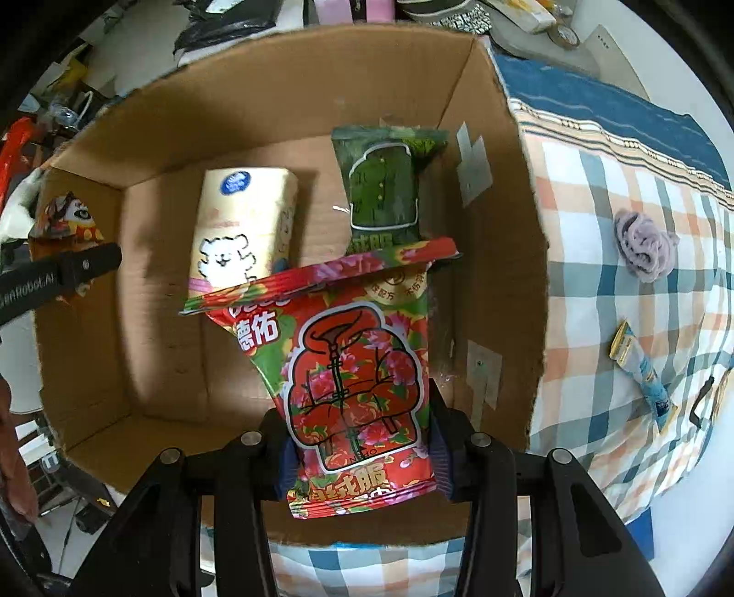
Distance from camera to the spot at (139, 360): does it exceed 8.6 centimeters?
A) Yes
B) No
A
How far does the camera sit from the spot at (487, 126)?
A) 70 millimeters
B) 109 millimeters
B
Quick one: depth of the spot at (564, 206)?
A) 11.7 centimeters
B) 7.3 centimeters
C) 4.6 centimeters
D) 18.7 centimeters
D
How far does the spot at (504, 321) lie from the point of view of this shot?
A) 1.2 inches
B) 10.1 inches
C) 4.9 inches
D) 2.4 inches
C
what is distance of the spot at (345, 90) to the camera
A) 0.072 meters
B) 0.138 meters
B
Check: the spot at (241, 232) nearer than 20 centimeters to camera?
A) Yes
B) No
A
